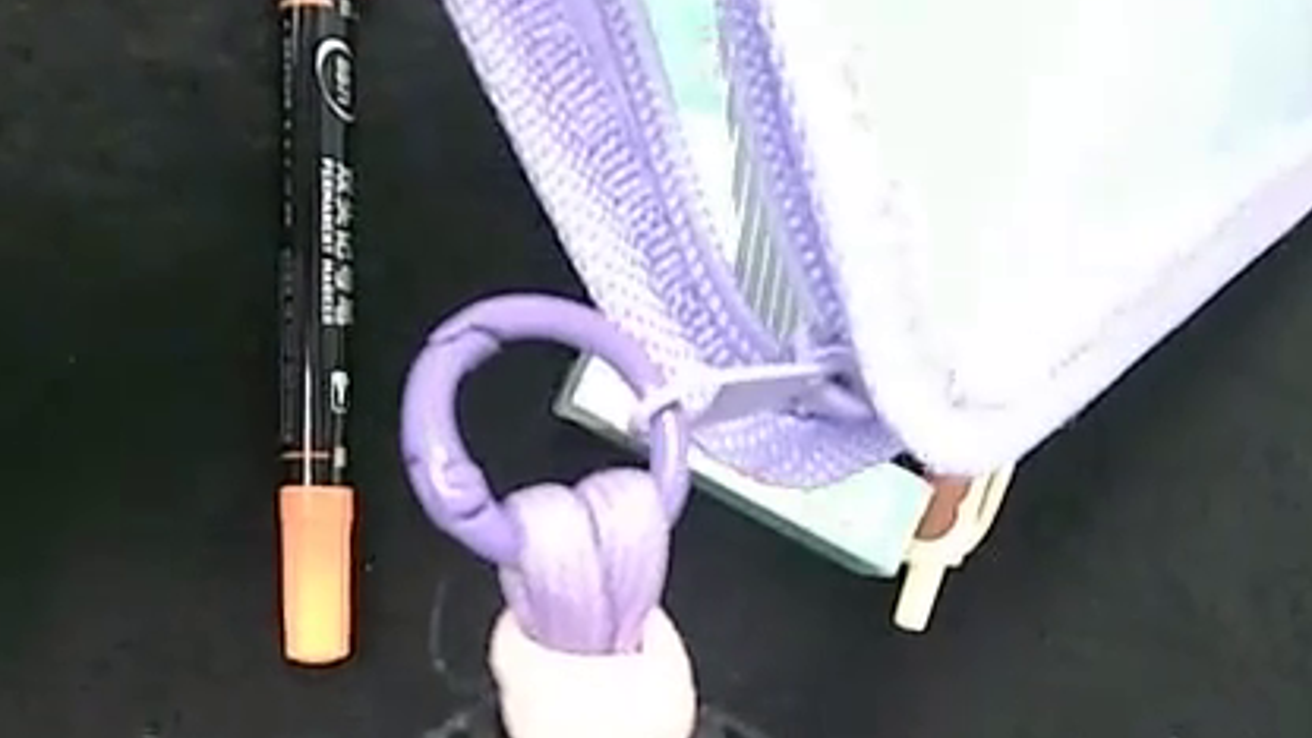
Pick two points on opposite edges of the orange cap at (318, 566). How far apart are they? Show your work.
Real size ~ 2.6 cm
Opposite edges: (318, 487), (318, 663)
Apparent size = 663 - 487 = 176 px
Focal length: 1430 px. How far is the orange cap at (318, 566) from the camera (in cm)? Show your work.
Distance from the camera = focal length * real size / apparent size = 1430 * 2.6 / 176 = 21.1 cm
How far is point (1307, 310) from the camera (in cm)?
27.3
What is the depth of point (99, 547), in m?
0.208
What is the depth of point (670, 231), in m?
0.142
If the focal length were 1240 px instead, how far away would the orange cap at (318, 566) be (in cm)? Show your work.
Distance from the camera = focal length * real size / apparent size = 1240 * 2.6 / 176 = 18.3 cm
